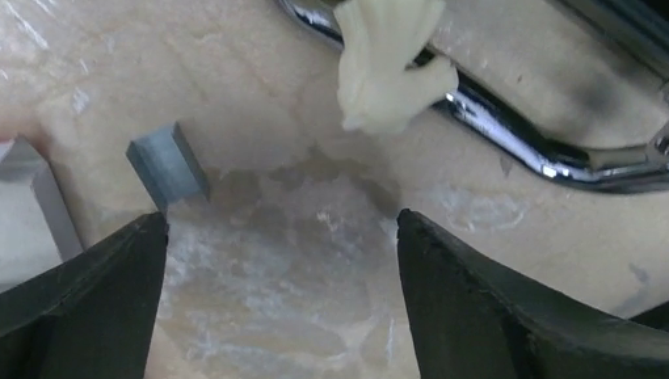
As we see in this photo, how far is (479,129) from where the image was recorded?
0.451ft

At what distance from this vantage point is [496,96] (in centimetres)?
13.6

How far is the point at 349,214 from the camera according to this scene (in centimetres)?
15.5

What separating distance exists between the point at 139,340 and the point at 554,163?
105mm

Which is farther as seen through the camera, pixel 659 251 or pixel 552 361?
pixel 659 251

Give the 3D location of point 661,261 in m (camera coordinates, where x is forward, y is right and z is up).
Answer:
(0.180, 0.097, -0.021)

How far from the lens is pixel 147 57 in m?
0.126

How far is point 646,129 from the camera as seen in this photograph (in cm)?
15.5

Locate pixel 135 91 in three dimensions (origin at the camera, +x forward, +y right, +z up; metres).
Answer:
(0.130, -0.047, 0.023)

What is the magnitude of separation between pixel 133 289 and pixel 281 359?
7.4 centimetres

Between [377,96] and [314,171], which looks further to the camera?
[314,171]

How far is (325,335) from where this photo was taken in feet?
0.575

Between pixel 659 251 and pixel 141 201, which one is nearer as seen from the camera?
pixel 141 201

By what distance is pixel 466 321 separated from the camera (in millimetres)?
96

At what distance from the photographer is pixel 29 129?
0.130 m

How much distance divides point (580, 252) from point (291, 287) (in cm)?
8.4

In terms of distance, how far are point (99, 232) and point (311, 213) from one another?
57 millimetres

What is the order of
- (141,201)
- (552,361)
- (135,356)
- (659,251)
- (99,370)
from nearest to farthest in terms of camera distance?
(552,361) < (99,370) < (135,356) < (141,201) < (659,251)

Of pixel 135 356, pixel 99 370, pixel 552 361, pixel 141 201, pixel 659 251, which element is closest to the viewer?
pixel 552 361

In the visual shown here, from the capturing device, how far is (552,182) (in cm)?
14.8

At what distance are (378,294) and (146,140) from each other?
0.080 meters

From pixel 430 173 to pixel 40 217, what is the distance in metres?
0.098

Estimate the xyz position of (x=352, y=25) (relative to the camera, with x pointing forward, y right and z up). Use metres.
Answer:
(0.112, 0.003, 0.032)
